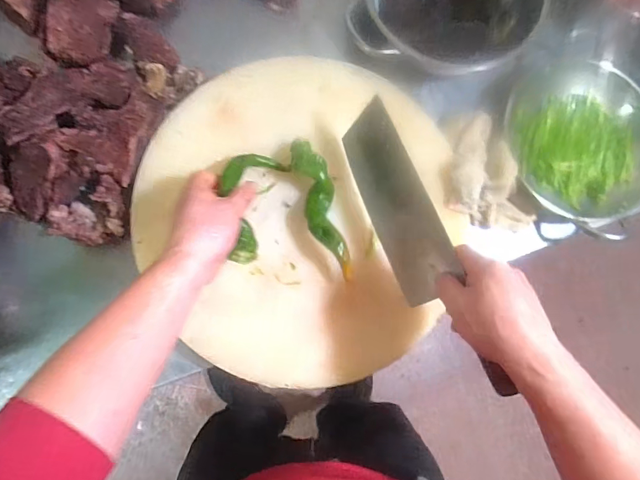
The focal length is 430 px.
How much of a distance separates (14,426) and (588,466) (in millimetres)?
400

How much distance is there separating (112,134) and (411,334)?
1.464ft

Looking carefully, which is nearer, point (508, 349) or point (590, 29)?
point (508, 349)

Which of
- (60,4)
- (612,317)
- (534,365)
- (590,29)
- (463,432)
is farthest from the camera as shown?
(612,317)

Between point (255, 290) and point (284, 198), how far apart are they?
122 mm

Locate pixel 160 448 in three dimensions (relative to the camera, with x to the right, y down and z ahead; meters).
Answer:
(-0.477, 0.620, 1.268)

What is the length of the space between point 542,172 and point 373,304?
12.18 inches

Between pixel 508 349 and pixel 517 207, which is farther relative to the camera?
pixel 517 207

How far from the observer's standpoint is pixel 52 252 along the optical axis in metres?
0.570

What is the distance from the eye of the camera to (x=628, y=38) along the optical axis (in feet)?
1.992

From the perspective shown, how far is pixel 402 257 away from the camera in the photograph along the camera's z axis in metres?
0.521

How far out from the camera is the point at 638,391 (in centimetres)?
144.2

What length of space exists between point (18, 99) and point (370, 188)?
45.9cm

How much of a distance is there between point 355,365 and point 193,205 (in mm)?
269

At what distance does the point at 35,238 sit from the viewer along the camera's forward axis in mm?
555

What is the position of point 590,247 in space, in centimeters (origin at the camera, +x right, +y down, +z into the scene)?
(88.5, 2.5, 145.2)

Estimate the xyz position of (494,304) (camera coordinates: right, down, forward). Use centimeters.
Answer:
(15.0, 5.6, 37.9)

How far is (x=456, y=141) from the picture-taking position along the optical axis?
0.593 m

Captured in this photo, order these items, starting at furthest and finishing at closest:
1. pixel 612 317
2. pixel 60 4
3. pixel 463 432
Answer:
pixel 612 317, pixel 463 432, pixel 60 4

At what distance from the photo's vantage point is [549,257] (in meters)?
1.457

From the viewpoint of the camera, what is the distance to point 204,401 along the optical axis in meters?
1.293

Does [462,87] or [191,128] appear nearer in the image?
[191,128]

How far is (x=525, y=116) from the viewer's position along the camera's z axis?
619 millimetres
